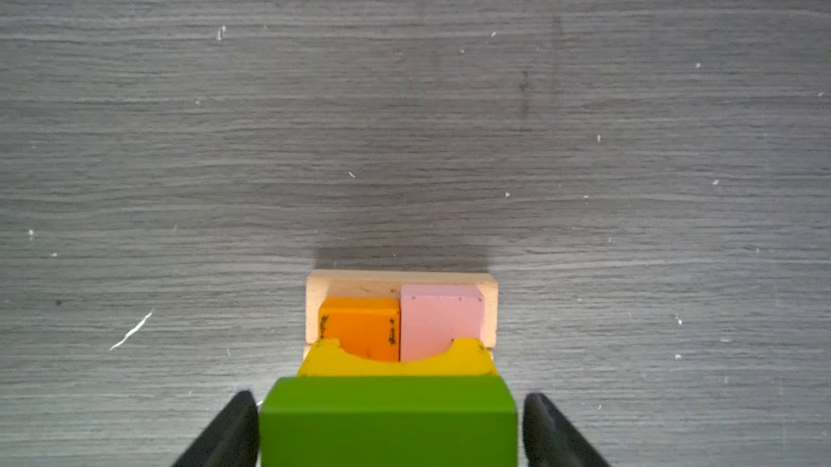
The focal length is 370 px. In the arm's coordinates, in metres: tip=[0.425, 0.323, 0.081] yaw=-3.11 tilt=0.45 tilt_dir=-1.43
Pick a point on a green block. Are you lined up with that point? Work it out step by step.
Green block: pixel (387, 443)
Spot straight below the gripper: (398, 409)
Gap right in the picture ≈ -0.002 m
Gap up in the picture ≈ -0.001 m
Picture right, in the arm's axes = (cos(yaw), sin(yaw)) = (cos(-3.11), sin(-3.11)) = (-1.000, -0.032)
Picture up, in the arm's axes = (-sin(yaw), cos(yaw)) = (0.032, -1.000)
Move = gap right · picture right + gap up · picture up = -0.002 · (-1.000, -0.032) + (-0.001) · (0.032, -1.000) = (0.002, 0.001) m
Target = tip + move = (0.425, 0.323) + (0.002, 0.001) = (0.427, 0.324) m
Distance to move = √(0.002² + 0.001²) = 0.002 m
Lined up (within 0.02 m)? 0.002 < 0.02, so yes
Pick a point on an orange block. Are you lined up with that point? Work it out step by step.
Orange block: pixel (359, 327)
Spot straight below the gripper: (398, 409)
Gap right in the picture ≈ -0.015 m
Gap up in the picture ≈ 0.007 m
Picture right, in the arm's axes = (cos(yaw), sin(yaw)) = (cos(-3.11), sin(-3.11)) = (-1.000, -0.032)
Picture up, in the arm's axes = (-sin(yaw), cos(yaw)) = (0.032, -1.000)
Move = gap right · picture right + gap up · picture up = -0.015 · (-1.000, -0.032) + 0.007 · (0.032, -1.000) = (0.015, -0.007) m
Target = tip + move = (0.425, 0.323) + (0.015, -0.007) = (0.440, 0.316) m
Distance to move = √(0.015² + (-0.007)²) = 0.017 m
Lined up (within 0.02 m)? 0.017 < 0.02, so yes
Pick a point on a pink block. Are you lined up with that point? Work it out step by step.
Pink block: pixel (442, 318)
Spot straight below the gripper: (398, 409)
Gap right in the picture ≈ 0.013 m
Gap up in the picture ≈ 0.011 m
Picture right, in the arm's axes = (cos(yaw), sin(yaw)) = (cos(-3.11), sin(-3.11)) = (-1.000, -0.032)
Picture up, in the arm's axes = (-sin(yaw), cos(yaw)) = (0.032, -1.000)
Move = gap right · picture right + gap up · picture up = 0.013 · (-1.000, -0.032) + 0.011 · (0.032, -1.000) = (-0.013, -0.011) m
Target = tip + move = (0.425, 0.323) + (-0.013, -0.011) = (0.412, 0.312) m
Distance to move = √((-0.013)² + (-0.011)²) = 0.017 m
Lined up (within 0.02 m)? 0.017 < 0.02, so yes
